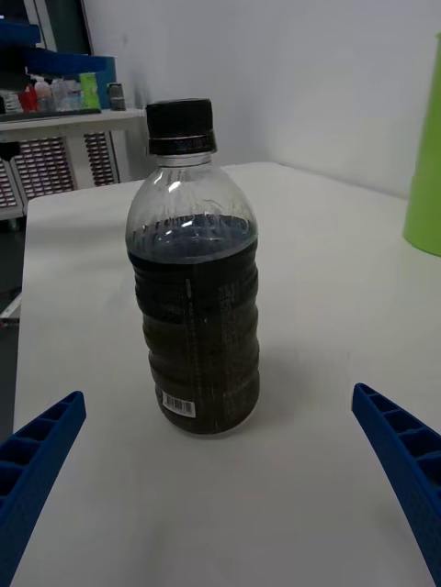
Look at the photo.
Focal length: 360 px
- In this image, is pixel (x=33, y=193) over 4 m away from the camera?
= no
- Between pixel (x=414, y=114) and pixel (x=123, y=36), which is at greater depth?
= pixel (x=123, y=36)
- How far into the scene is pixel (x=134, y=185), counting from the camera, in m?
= 0.81
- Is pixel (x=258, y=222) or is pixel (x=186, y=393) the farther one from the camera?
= pixel (x=258, y=222)
